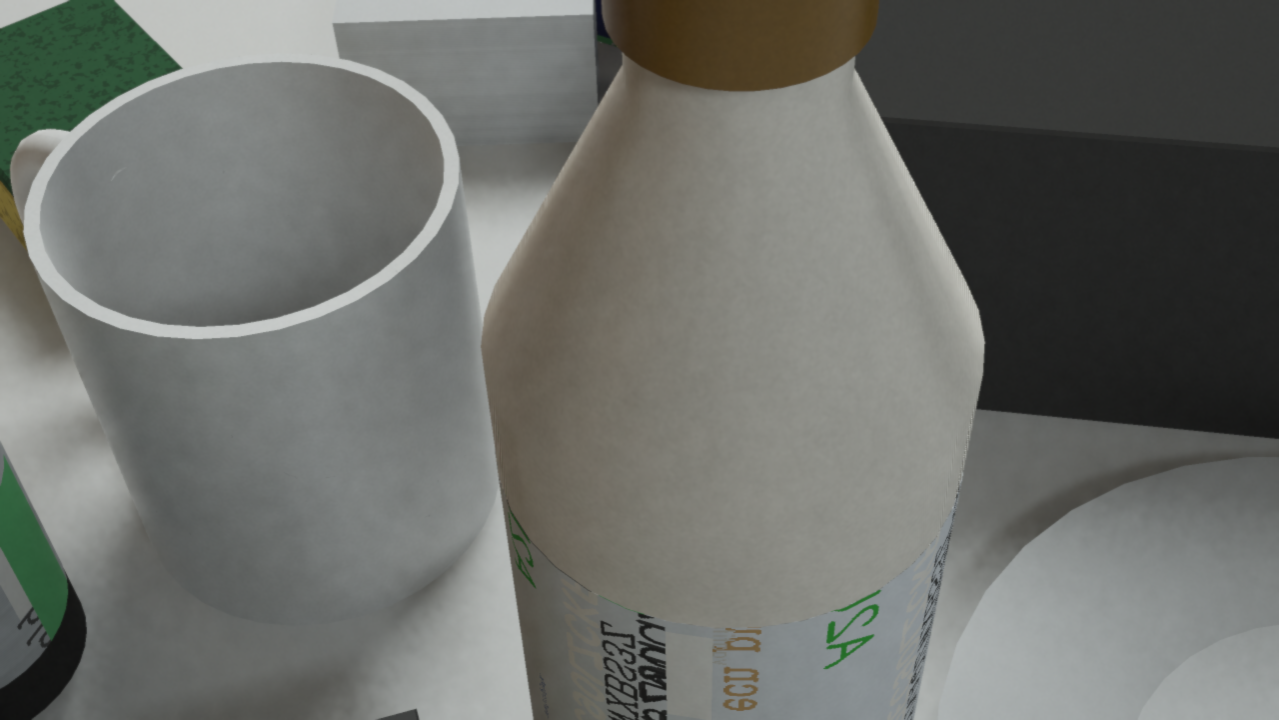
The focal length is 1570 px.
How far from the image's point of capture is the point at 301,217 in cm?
37.2

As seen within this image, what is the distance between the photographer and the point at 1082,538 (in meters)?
0.346

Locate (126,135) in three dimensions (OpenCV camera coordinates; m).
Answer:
(-0.109, -0.048, 0.335)

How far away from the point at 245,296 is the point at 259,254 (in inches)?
0.51

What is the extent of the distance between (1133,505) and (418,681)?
16.3cm

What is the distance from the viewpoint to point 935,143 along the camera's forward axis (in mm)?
331

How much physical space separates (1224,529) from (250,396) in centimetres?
21.2

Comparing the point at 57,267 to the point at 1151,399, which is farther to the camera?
the point at 1151,399

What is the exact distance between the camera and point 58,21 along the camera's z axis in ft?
1.478

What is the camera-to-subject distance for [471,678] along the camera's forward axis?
0.341m

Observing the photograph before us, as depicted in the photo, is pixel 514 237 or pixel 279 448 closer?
pixel 279 448

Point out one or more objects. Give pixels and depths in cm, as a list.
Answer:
- mug (297, 409): 30.0 cm

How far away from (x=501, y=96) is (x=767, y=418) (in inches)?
11.32

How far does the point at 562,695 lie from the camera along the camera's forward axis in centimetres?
23.5

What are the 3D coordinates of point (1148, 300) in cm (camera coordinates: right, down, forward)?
(11.5, -1.3, 35.4)

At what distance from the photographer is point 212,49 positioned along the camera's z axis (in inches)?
19.67

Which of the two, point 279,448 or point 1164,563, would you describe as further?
point 1164,563

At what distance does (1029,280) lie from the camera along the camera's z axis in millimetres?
355
